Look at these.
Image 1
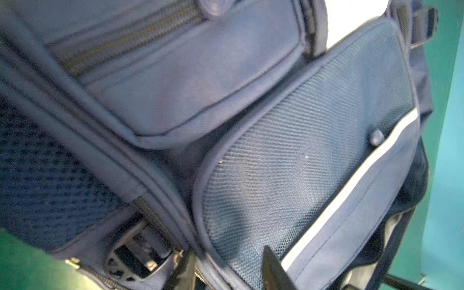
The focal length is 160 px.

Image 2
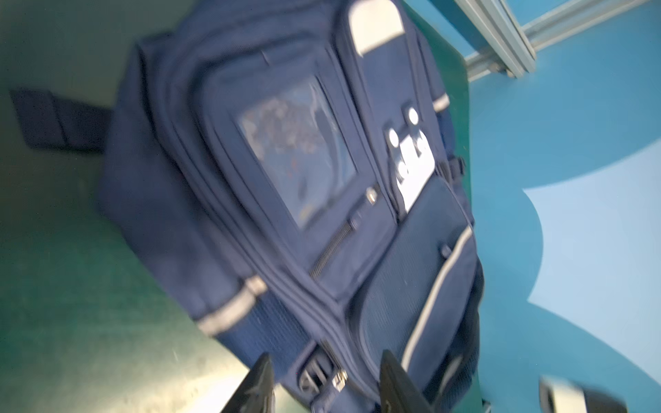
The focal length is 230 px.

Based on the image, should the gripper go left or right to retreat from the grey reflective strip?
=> right
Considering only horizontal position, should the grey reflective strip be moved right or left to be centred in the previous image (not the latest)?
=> left
